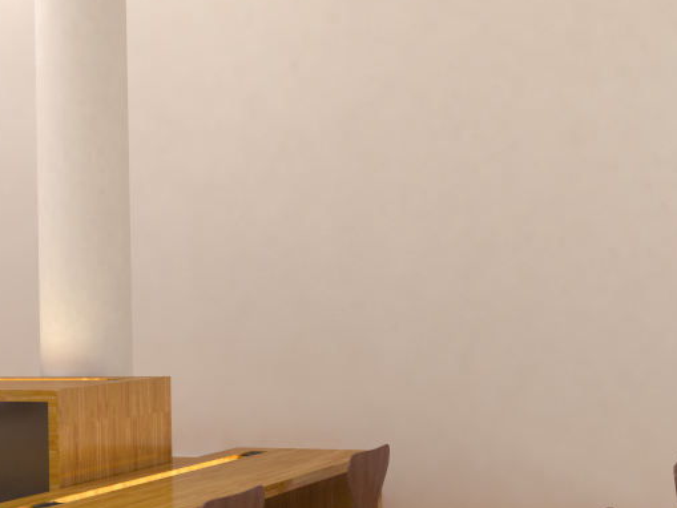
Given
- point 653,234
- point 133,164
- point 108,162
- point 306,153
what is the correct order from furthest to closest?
point 133,164, point 306,153, point 653,234, point 108,162

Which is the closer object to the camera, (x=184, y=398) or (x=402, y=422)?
(x=402, y=422)

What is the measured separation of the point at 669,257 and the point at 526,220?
820 millimetres

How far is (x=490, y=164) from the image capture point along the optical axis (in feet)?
21.5

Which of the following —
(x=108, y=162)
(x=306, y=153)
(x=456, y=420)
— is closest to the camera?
(x=108, y=162)

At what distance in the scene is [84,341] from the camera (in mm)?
5625

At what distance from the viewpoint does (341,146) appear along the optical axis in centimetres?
698

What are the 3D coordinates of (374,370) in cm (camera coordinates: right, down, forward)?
(21, 68, 684)

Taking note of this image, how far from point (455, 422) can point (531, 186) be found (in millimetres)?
1389

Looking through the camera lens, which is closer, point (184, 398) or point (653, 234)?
point (653, 234)

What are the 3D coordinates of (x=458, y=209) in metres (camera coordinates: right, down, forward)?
(0.68, -0.25, 6.64)

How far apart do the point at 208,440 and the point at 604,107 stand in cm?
313

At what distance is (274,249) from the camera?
7150mm

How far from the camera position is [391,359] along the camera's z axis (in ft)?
22.3

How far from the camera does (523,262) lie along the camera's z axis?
6.46 metres

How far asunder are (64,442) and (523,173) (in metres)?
3.00

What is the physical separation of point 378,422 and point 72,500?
105 inches

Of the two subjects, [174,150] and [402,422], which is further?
[174,150]

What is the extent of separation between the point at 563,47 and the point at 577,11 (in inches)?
8.2

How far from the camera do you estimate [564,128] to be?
6.38 m

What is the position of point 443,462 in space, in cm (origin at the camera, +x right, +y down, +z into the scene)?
(59, 118, 663)

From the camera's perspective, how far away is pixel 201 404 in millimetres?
7343

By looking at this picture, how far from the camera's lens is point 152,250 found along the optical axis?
24.7ft
